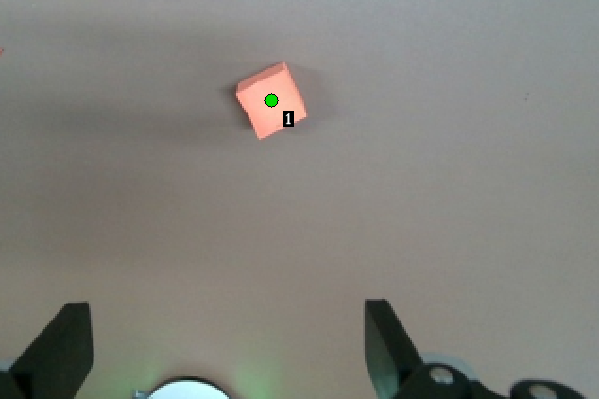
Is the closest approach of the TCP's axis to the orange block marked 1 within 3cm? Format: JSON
{"result": false}
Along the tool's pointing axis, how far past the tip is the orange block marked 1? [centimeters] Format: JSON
{"result_cm": 36.4}
